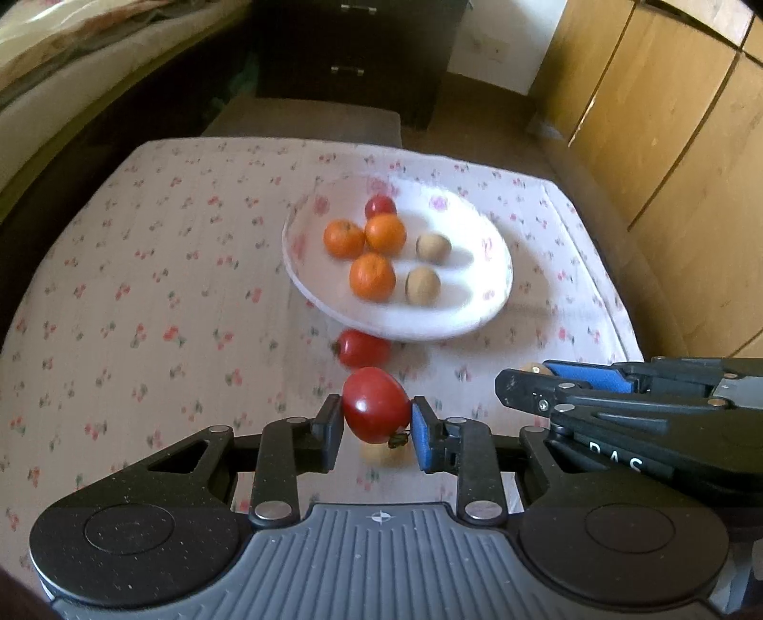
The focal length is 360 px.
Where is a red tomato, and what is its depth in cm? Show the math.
Location: (376, 403)
Edge pixels: (351, 374), (394, 433)
Apparent span = sqrt((394 - 351)^2 + (433 - 374)^2) = 73 px
Actual span ≈ 3.1 cm
Depth = focal length * actual span / apparent span = 360 * 3.1 / 73 = 15.3 cm
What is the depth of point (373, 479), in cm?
20.1
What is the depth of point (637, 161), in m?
0.660
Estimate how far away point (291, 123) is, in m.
0.427
